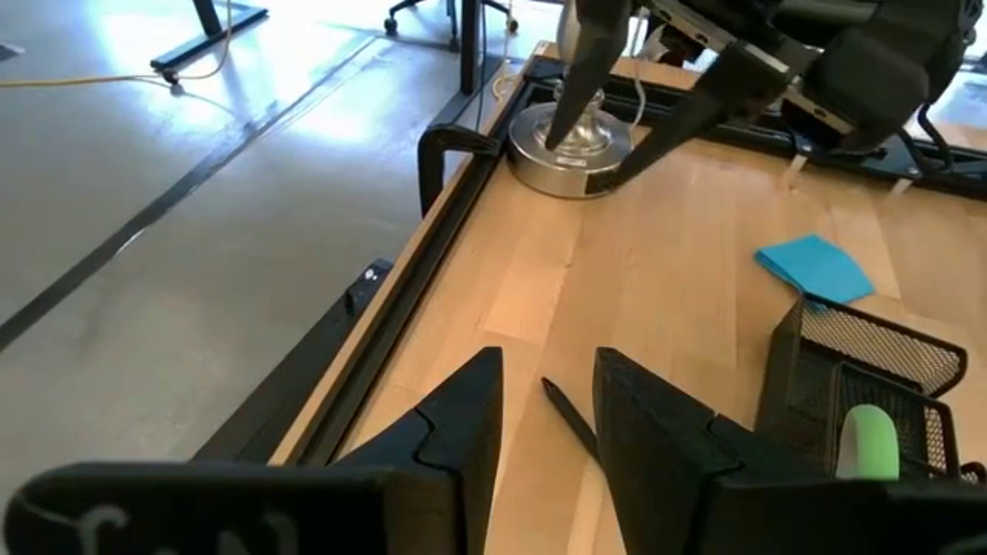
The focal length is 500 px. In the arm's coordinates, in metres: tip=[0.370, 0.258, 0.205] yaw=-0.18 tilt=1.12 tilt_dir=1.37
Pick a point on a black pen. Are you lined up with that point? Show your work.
Black pen: at (580, 429)
Where the gripper would land if lowered straight down: below the picture
Gap right in the picture ≈ 0.053 m
Gap up in the picture ≈ 0.095 m
Picture right, in the arm's axes = (cos(yaw), sin(yaw)) = (cos(-0.18), sin(-0.18)) = (0.984, -0.179)
Picture up, in the arm's axes = (-sin(yaw), cos(yaw)) = (0.179, 0.984)
Move = gap right · picture right + gap up · picture up = 0.053 · (0.984, -0.179) + 0.095 · (0.179, 0.984) = (0.069, 0.084) m
New position = tip + move = (0.370, 0.258) + (0.069, 0.084) = (0.439, 0.342) m
Length of the move = √(0.069² + 0.084²) = 0.109 m
Lined up (within 0.02 m)? 0.109 ≥ 0.02, so no
